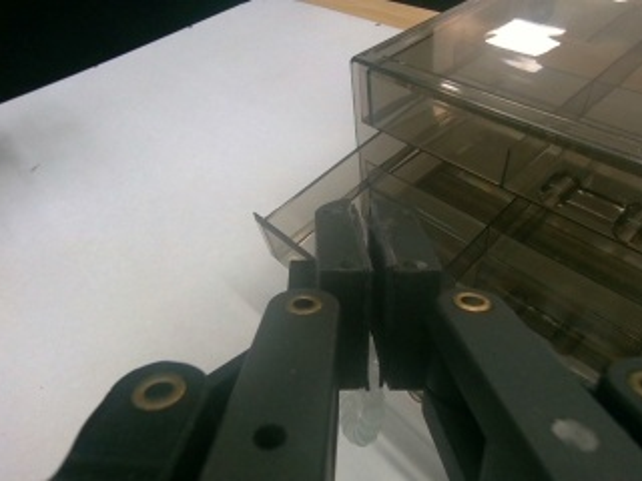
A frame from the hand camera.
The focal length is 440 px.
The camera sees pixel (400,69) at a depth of 18.4 cm.
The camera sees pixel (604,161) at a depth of 13.3 cm.
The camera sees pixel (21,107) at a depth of 43.9 cm.
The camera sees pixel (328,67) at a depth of 41.9 cm.
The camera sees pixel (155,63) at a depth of 47.7 cm.
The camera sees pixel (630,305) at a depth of 16.0 cm.
